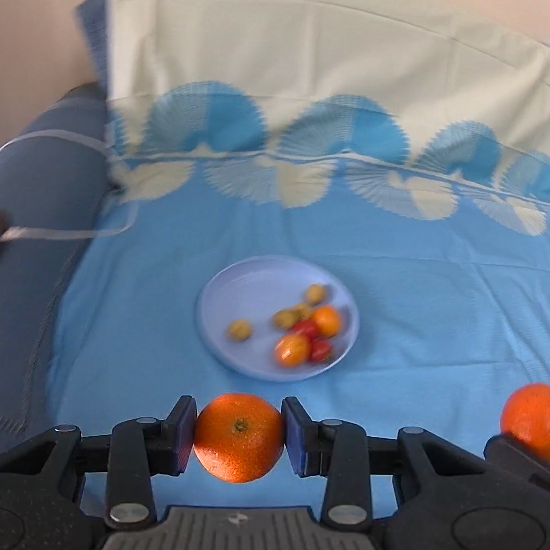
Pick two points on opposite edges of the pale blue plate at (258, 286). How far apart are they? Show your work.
Actual size: about 19.5 cm
Edges: (197, 319), (358, 319)
Size in pixels = 358 - 197 = 161 px
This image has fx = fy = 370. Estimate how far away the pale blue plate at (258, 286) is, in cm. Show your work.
Distance from the camera = focal length * actual size / size in pixels = 370 * 19.5 / 161 = 44.8 cm
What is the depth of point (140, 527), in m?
0.058
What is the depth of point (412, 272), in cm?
53.4
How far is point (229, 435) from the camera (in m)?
0.126
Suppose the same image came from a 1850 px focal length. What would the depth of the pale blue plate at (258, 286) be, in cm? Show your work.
Distance from the camera = focal length * actual size / size in pixels = 1850 * 19.5 / 161 = 224.1 cm
